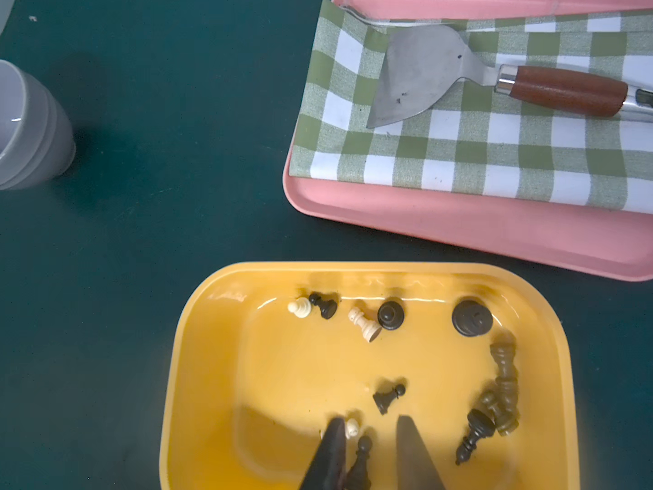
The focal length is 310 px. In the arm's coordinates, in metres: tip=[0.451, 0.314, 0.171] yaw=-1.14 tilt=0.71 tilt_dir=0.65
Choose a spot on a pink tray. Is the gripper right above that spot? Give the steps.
Pink tray: pixel (626, 246)
Going straight down, the gripper lands at: (397, 379)
Offset right in the picture ≈ 0.168 m
Offset up in the picture ≈ 0.090 m
Picture right, in the arm's axes = (cos(yaw), sin(yaw)) = (cos(-1.14), sin(-1.14)) = (0.418, -0.909)
Picture up, in the arm's axes = (-sin(yaw), cos(yaw)) = (0.909, 0.418)
Move = offset right × picture right + offset up × picture up = 0.168 × (0.418, -0.909) + 0.090 × (0.909, 0.418) = (0.152, -0.115) m
Target = tip + move = (0.451, 0.314) + (0.152, -0.115) = (0.603, 0.199) m
Length of the move = √(0.152² + (-0.115)²) = 0.191 m
Lined up (within 0.02 m)? 0.191 ≥ 0.02, so no
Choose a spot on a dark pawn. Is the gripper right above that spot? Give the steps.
Dark pawn: pixel (356, 477)
Going straight down, the gripper lands at: (397, 379)
Offset right in the picture ≈ -0.030 m
Offset up in the picture ≈ -0.062 m
Picture right, in the arm's axes = (cos(yaw), sin(yaw)) = (cos(-1.14), sin(-1.14)) = (0.418, -0.909)
Picture up, in the arm's axes = (-sin(yaw), cos(yaw)) = (0.909, 0.418)
Move = offset right × picture right + offset up × picture up = -0.030 × (0.418, -0.909) + (-0.062) × (0.909, 0.418) = (-0.069, 0.001) m
Target = tip + move = (0.451, 0.314) + (-0.069, 0.001) = (0.382, 0.315) m
Length of the move = √((-0.069)² + 0.001²) = 0.069 m
Lined up (within 0.02 m)? 0.069 ≥ 0.02, so no
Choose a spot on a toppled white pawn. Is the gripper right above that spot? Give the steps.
Toppled white pawn: pixel (371, 328)
Going straight down, the gripper lands at: (397, 379)
Offset right in the picture ≈ -0.018 m
Offset up in the picture ≈ 0.036 m
Picture right, in the arm's axes = (cos(yaw), sin(yaw)) = (cos(-1.14), sin(-1.14)) = (0.418, -0.909)
Picture up, in the arm's axes = (-sin(yaw), cos(yaw)) = (0.909, 0.418)
Move = offset right × picture right + offset up × picture up = -0.018 × (0.418, -0.909) + 0.036 × (0.909, 0.418) = (0.025, 0.031) m
Target = tip + move = (0.451, 0.314) + (0.025, 0.031) = (0.476, 0.345) m
Length of the move = √(0.025² + 0.031²) = 0.040 m
Lined up (within 0.02 m)? 0.040 ≥ 0.02, so no
